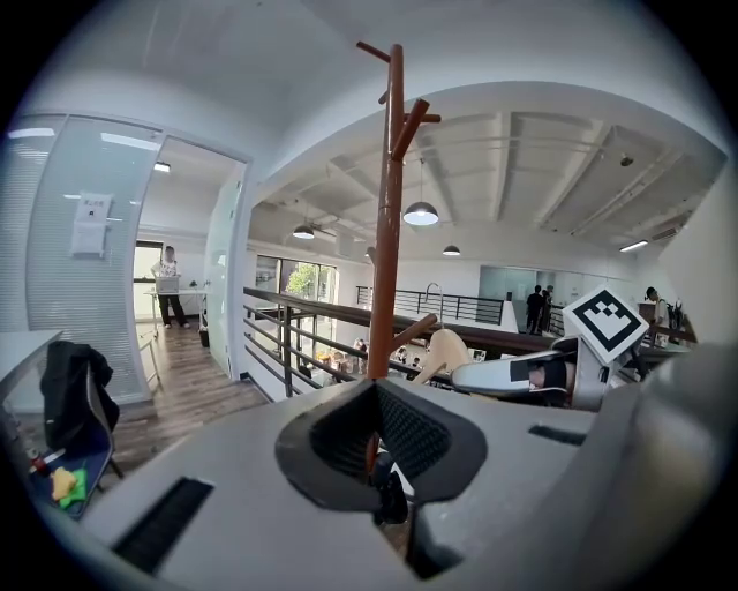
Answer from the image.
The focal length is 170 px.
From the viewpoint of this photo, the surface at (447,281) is 5.49 metres away.
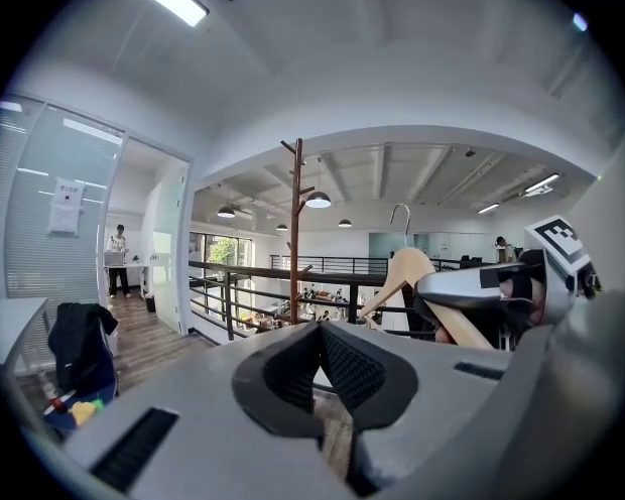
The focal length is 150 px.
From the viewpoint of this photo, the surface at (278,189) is 4.69 metres away.
